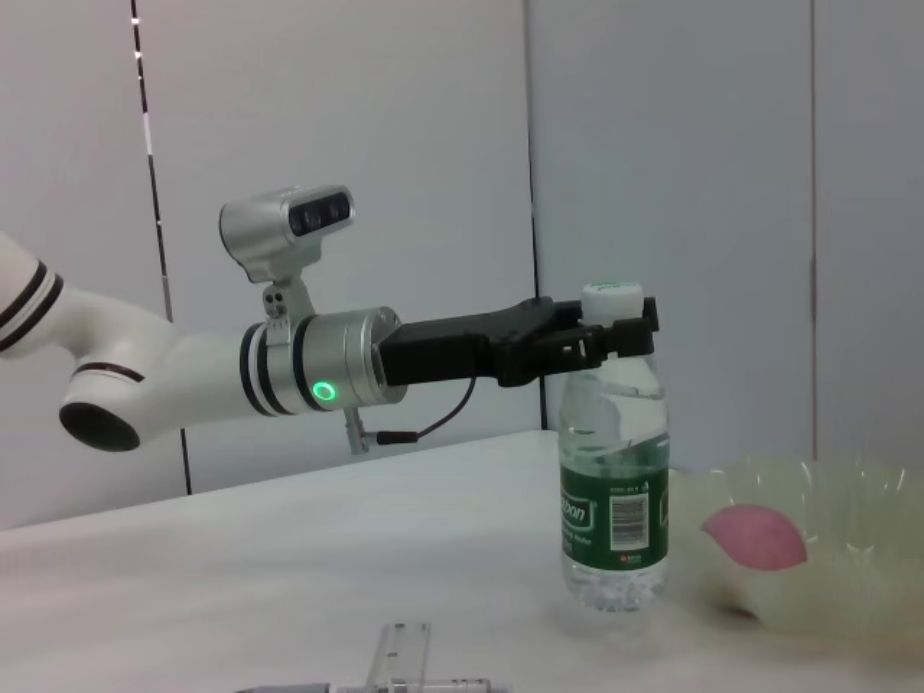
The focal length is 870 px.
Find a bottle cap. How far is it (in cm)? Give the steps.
Pixel: (608, 302)
Edge pixels: (582, 304), (643, 304)
Span in the image = 643 − 582 = 61 px
True span ≈ 3.3 cm
Distance = focal length × true span / span in the image = 870 × 3.3 / 61 = 47.1 cm
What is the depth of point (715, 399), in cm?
78.7
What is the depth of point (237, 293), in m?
0.891
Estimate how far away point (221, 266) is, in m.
0.881
